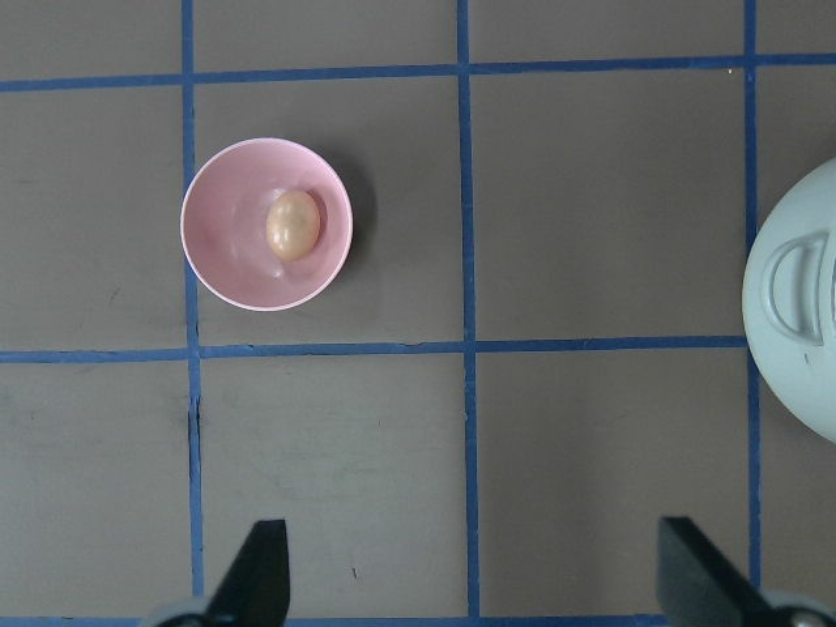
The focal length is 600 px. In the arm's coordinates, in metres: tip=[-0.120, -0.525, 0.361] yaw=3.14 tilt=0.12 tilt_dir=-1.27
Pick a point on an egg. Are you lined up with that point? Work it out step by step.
Egg: pixel (294, 212)
Spot straight below the gripper: (451, 385)
Error right in the picture ≈ -0.125 m
Error up in the picture ≈ 0.145 m
Picture right, in the arm's axes = (cos(yaw), sin(yaw)) = (cos(3.14), sin(3.14)) = (-1.000, 0.002)
Picture up, in the arm's axes = (-sin(yaw), cos(yaw)) = (-0.002, -1.000)
Move = error right × picture right + error up × picture up = -0.125 × (-1.000, 0.002) + 0.145 × (-0.002, -1.000) = (0.125, -0.145) m
New position = tip + move = (-0.120, -0.525) + (0.125, -0.145) = (0.005, -0.670) m
Length of the move = √(0.125² + (-0.145)²) = 0.191 m
Lined up (within 0.02 m)? 0.191 ≥ 0.02, so no
